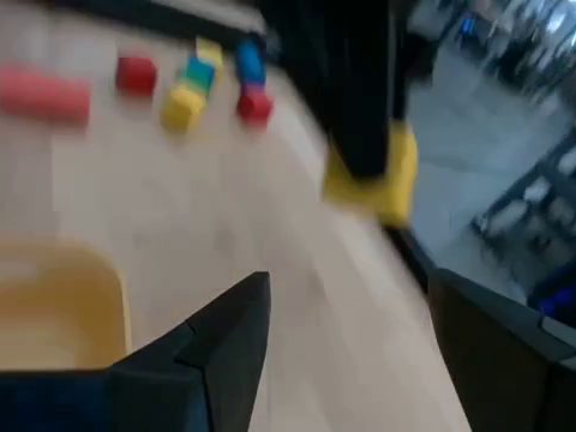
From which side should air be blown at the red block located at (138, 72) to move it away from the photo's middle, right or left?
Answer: right
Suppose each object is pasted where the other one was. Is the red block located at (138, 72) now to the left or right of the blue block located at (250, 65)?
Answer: right
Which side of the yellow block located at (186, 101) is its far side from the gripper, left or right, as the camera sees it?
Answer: left
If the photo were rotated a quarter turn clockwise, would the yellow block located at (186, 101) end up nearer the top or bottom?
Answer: top
